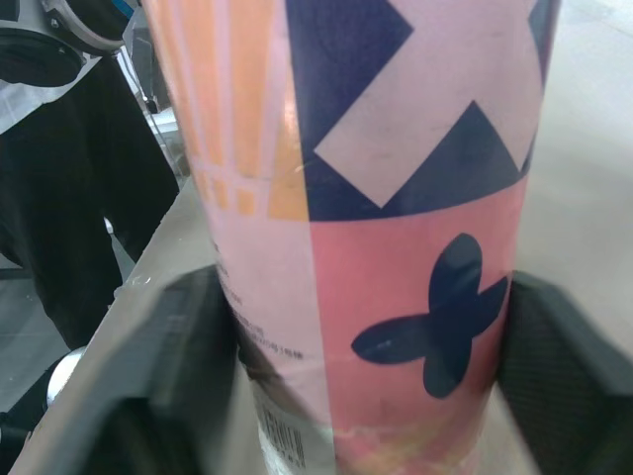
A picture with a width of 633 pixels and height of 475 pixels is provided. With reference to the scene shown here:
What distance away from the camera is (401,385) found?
0.062m

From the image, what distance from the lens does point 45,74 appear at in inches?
10.25

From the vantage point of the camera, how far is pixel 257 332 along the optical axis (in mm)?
65

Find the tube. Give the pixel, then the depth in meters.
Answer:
(396, 198), 0.052 meters

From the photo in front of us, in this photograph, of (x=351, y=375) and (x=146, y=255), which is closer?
(x=351, y=375)

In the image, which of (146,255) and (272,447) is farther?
(146,255)

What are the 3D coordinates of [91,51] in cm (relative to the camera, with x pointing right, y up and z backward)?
(-15.8, 13.2, -26.9)

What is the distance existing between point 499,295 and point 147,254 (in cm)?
19.7

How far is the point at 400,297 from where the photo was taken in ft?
0.185

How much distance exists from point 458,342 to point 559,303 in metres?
0.021

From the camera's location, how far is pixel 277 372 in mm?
66

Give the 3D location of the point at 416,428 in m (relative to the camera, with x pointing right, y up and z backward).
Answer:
(0.017, -0.033, -0.067)

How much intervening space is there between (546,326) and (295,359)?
0.139ft

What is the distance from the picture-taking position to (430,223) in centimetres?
5.4

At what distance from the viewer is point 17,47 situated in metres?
0.238

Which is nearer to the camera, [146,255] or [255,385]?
[255,385]

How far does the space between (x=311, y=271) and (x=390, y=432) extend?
33 millimetres

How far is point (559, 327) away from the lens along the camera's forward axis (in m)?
0.063
